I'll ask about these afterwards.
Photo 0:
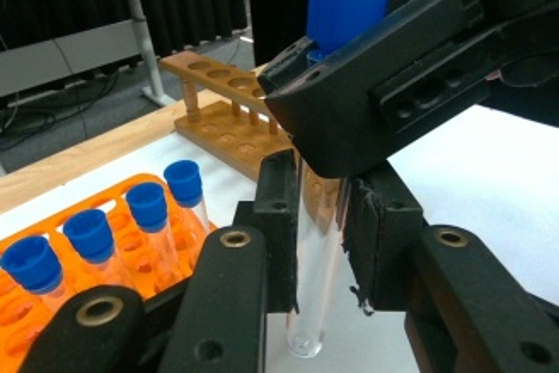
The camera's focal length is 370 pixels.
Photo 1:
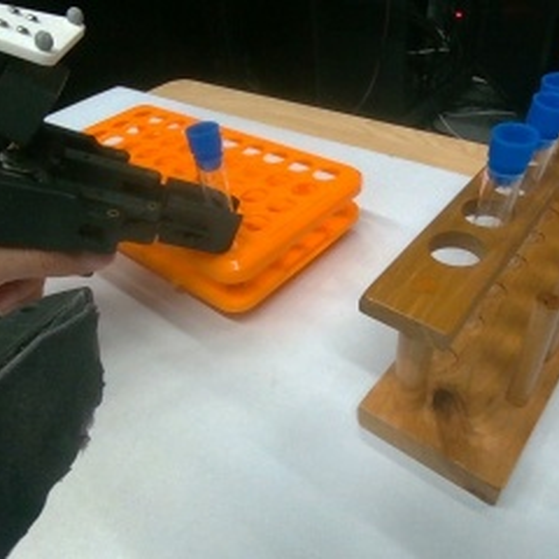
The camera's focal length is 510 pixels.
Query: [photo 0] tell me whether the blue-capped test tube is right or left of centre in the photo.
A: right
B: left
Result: B
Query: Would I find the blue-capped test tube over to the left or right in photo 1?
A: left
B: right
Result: B
